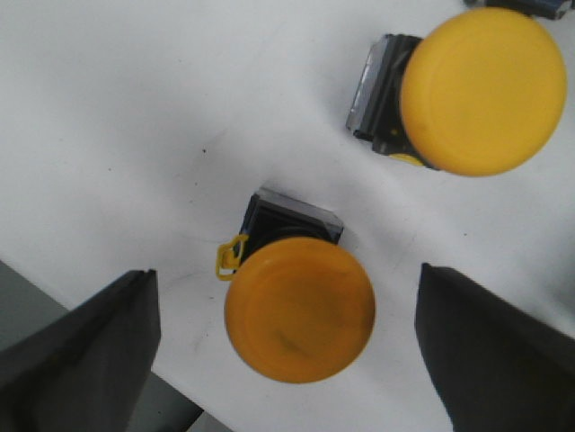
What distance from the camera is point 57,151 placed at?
0.557 ft

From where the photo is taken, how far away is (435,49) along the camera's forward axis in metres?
0.099

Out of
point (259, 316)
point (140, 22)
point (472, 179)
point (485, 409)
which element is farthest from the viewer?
point (472, 179)

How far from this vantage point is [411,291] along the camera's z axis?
0.192 meters

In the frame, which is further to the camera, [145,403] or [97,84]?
[145,403]

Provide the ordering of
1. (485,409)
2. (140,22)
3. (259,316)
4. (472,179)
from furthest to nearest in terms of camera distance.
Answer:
(472,179) → (140,22) → (259,316) → (485,409)

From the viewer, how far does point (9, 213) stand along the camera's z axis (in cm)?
17.3

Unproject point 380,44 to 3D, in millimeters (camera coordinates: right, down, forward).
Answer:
(32, -53, 156)

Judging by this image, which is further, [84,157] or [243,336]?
[84,157]

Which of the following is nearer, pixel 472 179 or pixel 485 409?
pixel 485 409

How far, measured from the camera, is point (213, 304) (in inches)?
7.34

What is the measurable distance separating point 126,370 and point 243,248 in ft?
0.223

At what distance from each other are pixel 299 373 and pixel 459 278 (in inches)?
1.82

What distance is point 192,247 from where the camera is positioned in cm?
18.1

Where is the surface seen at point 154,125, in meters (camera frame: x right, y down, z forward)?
(-0.051, -0.027, 0.170)

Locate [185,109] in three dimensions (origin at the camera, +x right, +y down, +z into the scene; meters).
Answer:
(-0.040, -0.033, 0.170)

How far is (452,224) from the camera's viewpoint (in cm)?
18.7

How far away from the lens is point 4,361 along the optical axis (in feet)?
0.223

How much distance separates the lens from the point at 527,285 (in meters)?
0.195

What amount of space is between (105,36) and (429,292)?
0.465 feet

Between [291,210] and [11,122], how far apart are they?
0.110 metres

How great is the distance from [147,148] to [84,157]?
0.079 feet

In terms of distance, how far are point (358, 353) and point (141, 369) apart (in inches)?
2.09
